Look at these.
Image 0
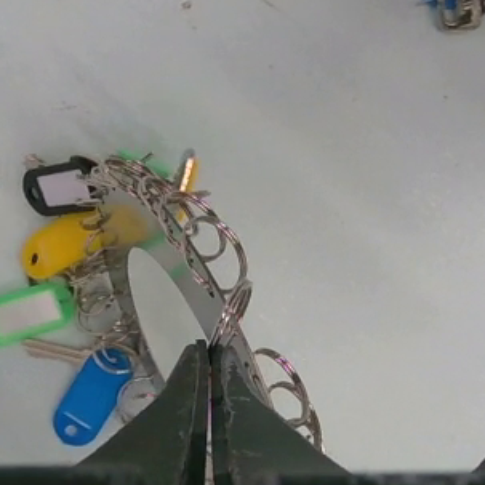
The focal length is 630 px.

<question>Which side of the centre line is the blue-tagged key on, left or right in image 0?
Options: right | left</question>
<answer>left</answer>
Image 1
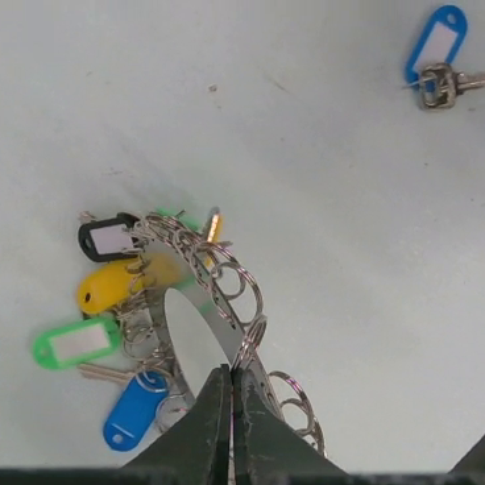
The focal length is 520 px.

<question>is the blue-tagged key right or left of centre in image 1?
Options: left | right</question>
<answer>left</answer>
